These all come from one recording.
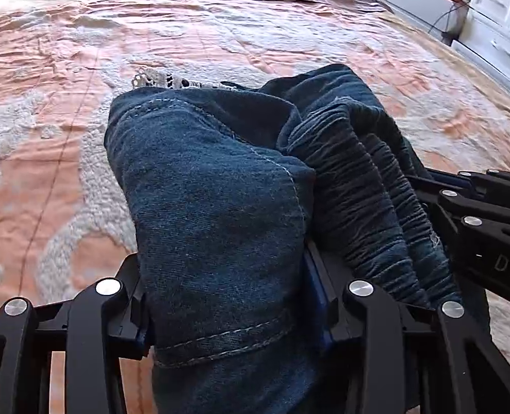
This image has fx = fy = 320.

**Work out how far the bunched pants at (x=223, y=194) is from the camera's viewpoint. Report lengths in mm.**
98 mm

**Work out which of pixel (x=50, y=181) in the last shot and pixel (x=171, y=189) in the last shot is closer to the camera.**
pixel (x=171, y=189) in the last shot

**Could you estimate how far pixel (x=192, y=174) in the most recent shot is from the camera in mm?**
101 mm

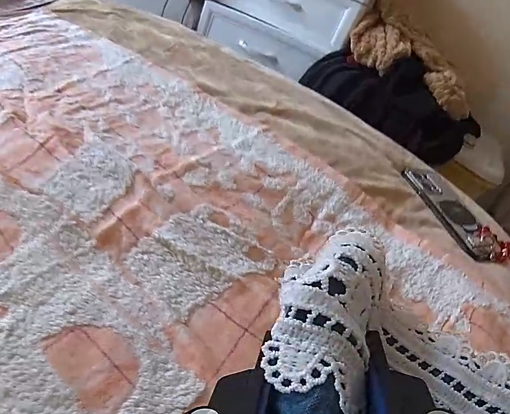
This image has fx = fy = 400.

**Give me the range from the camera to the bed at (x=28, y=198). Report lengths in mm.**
267 mm

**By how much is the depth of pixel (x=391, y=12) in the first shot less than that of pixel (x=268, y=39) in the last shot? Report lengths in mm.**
404 mm

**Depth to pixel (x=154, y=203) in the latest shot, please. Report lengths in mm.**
296 mm

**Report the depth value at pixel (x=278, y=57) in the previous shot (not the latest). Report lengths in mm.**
429 mm

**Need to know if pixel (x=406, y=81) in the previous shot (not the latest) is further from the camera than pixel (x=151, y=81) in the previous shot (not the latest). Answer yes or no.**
yes

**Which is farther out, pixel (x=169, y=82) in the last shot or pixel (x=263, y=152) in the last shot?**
pixel (x=169, y=82) in the last shot

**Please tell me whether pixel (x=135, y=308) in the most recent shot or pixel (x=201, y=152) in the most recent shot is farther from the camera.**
pixel (x=201, y=152) in the most recent shot

